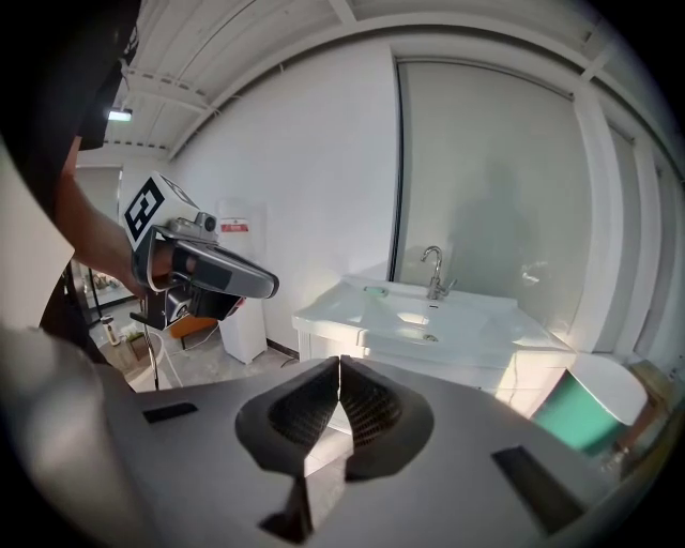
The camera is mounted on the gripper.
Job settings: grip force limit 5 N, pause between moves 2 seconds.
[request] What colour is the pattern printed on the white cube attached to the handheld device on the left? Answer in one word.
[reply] Black
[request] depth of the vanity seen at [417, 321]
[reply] 707 millimeters
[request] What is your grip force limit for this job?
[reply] The grip force limit is 5 N.
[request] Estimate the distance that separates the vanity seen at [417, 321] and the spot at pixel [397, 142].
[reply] 931 millimeters
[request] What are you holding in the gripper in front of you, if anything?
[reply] Nothing, the gripper is empty.
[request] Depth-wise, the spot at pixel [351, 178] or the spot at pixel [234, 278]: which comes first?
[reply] the spot at pixel [234, 278]
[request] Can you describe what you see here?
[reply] A fisheye view over a gripper's closed fingers shows a white sink with a chrome faucet by a large window, with a person on the left holding a device that has a marker cube on it.
